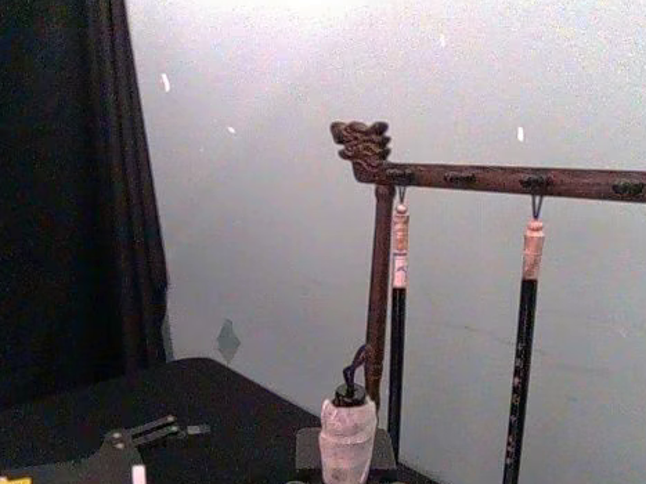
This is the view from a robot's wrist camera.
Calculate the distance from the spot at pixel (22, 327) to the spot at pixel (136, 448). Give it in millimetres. 616
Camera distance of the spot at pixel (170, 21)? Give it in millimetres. 847
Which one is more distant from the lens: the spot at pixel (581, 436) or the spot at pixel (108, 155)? spot at pixel (108, 155)
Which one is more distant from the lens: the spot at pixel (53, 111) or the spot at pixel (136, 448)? spot at pixel (53, 111)
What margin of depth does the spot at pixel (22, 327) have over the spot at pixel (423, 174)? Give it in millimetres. 569
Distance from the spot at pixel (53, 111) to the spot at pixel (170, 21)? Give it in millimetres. 248
